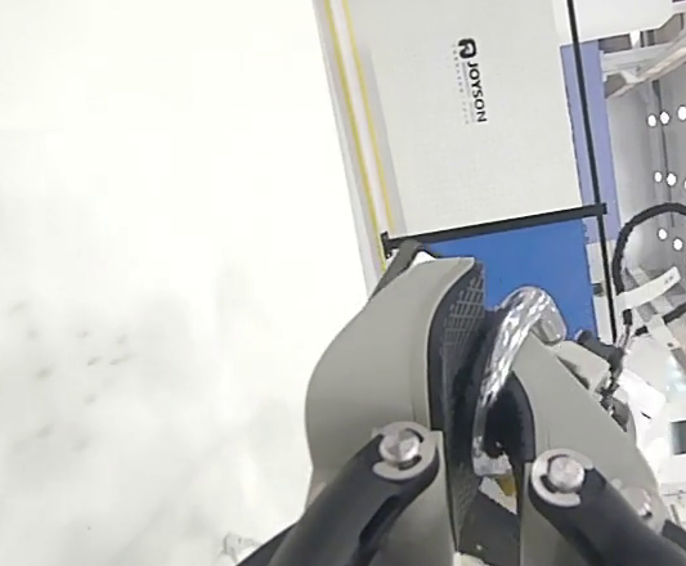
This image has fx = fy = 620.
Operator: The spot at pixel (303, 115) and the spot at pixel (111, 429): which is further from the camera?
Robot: The spot at pixel (303, 115).
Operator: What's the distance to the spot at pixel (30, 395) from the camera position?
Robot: About 11.5 inches.
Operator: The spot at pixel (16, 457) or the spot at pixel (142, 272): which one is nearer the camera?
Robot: The spot at pixel (16, 457).
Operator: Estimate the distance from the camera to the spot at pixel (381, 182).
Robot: About 120.2 inches.
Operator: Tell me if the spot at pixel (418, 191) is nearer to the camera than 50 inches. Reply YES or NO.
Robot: NO.
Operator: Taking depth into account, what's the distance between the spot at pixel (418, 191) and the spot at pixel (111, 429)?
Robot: About 109.0 inches.
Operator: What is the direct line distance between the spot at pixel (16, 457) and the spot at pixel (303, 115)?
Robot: About 17.3 inches.
